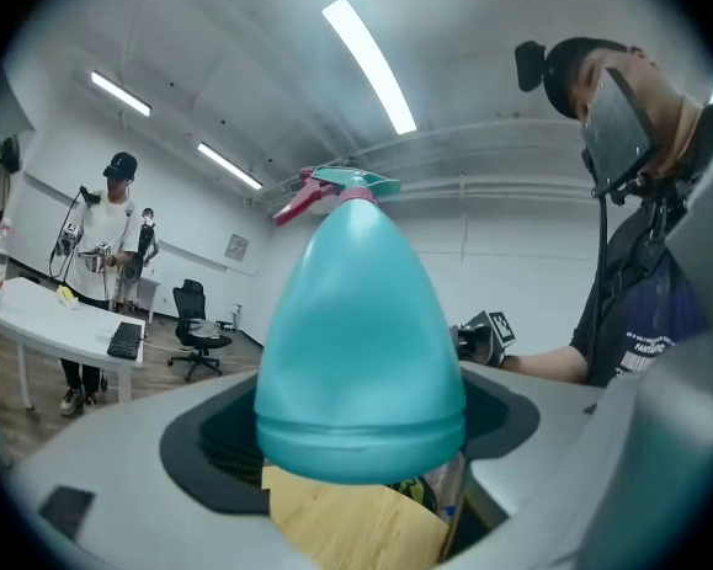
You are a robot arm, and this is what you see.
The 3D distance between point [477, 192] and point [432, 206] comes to 0.86 meters.
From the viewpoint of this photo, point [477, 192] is 2.04 meters away.
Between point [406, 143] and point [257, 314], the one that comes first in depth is point [406, 143].
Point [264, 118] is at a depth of 2.34 meters.
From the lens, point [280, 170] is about 3.65 meters away.
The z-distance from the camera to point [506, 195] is 1.86 meters.
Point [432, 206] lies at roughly 2.83 meters from the camera.
